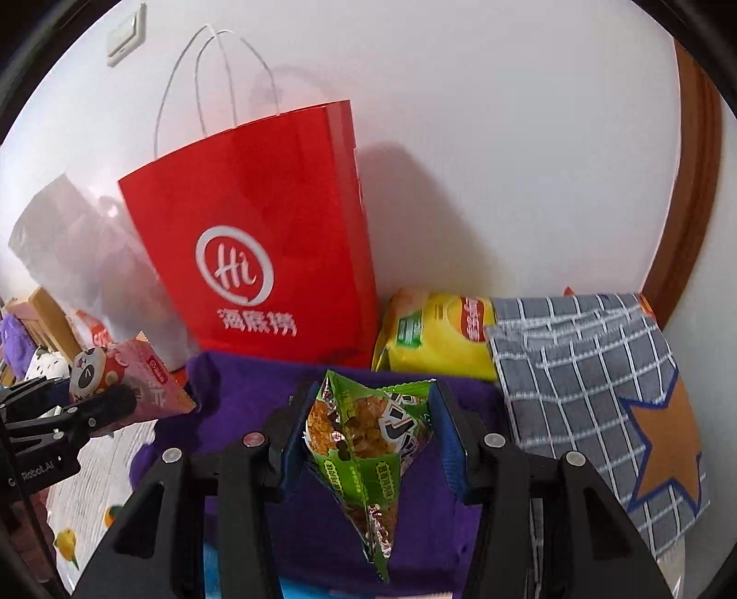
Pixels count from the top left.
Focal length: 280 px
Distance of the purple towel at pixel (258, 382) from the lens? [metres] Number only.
0.302
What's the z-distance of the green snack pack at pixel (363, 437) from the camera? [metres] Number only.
0.091
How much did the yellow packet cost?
The photo doesn't show what the yellow packet cost, so I can't tell.
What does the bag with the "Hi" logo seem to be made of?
It seems to be made of paper.
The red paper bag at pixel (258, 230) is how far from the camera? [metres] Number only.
0.195
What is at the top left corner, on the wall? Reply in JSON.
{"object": "white light switch"}
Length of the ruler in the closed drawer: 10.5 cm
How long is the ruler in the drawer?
10.5 cm
